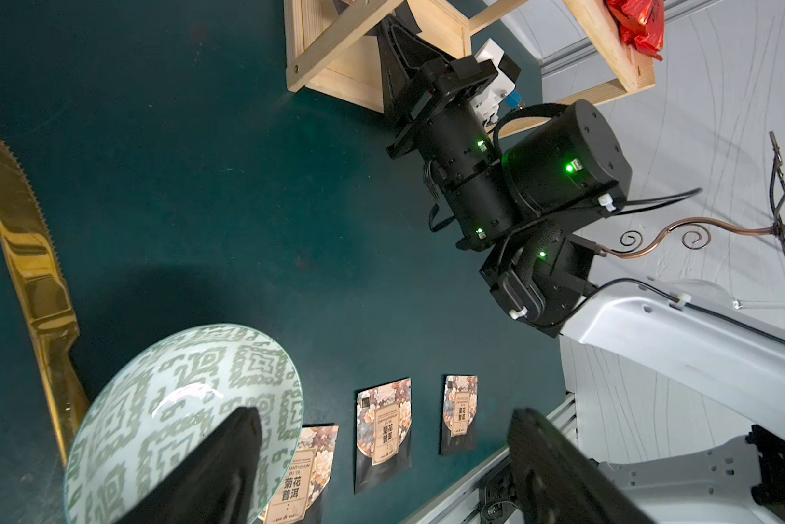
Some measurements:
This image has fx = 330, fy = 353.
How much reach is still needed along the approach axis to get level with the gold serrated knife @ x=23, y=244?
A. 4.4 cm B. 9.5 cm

B

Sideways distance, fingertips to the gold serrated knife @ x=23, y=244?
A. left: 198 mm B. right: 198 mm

A

